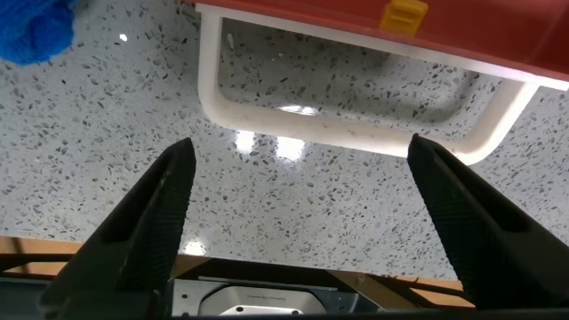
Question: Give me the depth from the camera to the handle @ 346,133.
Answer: Its depth is about 13.8 cm.

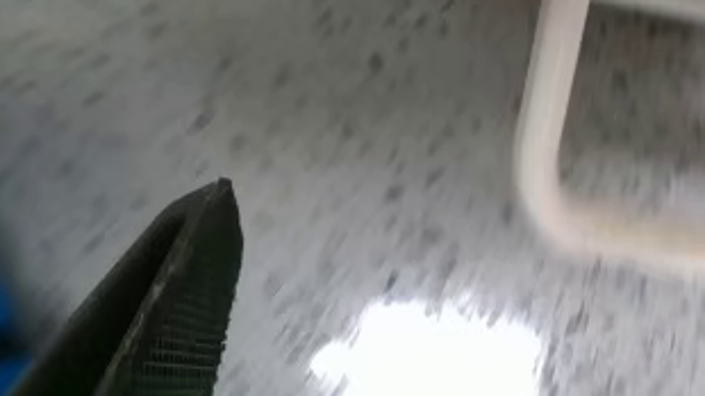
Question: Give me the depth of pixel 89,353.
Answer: Its depth is about 8.7 cm.

